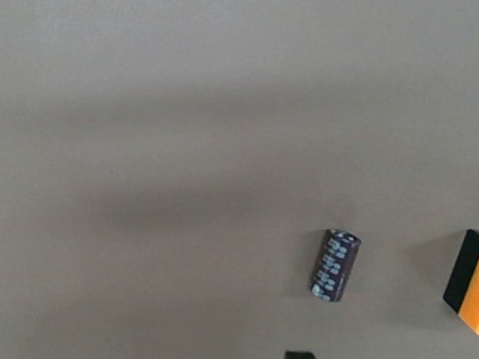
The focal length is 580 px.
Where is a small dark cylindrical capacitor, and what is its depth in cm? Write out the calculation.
Position in the image: (335, 265)
Edges: (322, 298), (344, 232)
Size in the image = sqrt((344 - 322)**2 + (298 - 232)**2) = 70 px
Actual size ~ 6.5 cm
Distance = focal length * actual size / size in the image = 580 * 6.5 / 70 = 53.9 cm
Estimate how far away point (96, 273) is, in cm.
55.2
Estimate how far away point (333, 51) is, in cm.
50.2
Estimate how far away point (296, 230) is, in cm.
54.0
